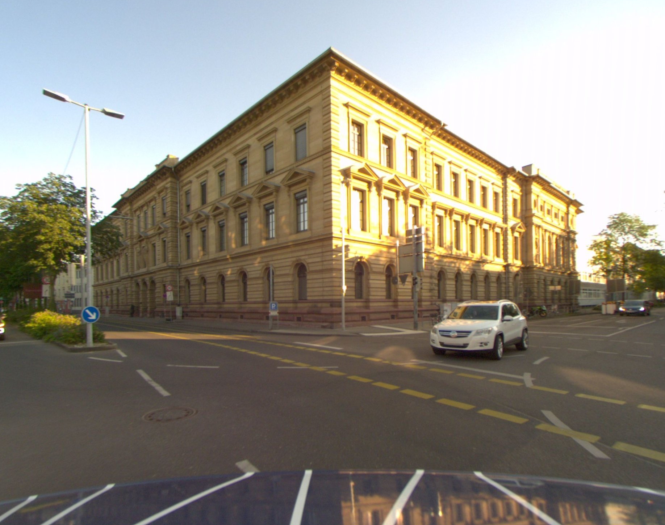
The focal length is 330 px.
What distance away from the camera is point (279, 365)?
28.6 ft

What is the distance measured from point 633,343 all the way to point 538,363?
7.38m

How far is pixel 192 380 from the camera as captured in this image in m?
6.88

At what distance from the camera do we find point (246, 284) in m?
27.6

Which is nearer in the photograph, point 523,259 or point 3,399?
point 3,399

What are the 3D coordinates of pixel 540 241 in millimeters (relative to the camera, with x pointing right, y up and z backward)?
(25393, 2258, -43479)

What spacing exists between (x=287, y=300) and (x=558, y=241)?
148 ft

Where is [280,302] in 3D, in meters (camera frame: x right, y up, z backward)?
(-3.85, -2.90, -23.19)

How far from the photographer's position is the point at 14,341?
47.8 ft

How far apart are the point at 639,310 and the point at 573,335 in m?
26.6

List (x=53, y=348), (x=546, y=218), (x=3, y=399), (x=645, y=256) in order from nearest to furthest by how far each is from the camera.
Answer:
1. (x=3, y=399)
2. (x=53, y=348)
3. (x=546, y=218)
4. (x=645, y=256)

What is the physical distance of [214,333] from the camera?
64.8 ft

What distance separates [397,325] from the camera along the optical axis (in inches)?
881

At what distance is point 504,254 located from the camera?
128ft

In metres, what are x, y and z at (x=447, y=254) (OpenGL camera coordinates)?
(9.75, 0.49, -29.73)

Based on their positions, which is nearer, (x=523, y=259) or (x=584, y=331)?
(x=584, y=331)

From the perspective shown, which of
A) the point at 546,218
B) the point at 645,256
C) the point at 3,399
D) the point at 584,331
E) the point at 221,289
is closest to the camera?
the point at 3,399

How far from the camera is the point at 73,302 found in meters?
68.1

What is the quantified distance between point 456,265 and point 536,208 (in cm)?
1940

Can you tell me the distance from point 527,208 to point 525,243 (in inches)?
167

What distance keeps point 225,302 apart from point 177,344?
15.7 meters

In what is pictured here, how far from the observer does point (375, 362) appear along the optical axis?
911cm

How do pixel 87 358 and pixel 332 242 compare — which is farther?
pixel 332 242
